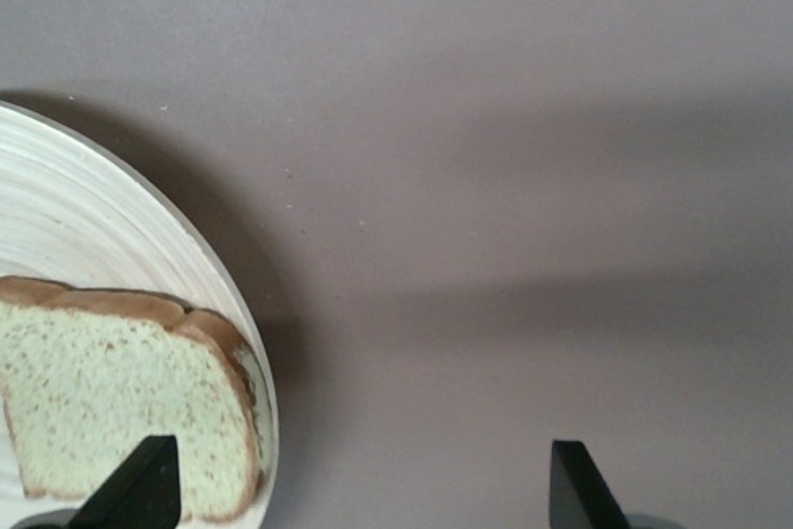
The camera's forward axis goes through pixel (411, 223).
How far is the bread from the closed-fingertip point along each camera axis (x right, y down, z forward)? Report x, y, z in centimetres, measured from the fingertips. -12.7, 0.4, 11.3
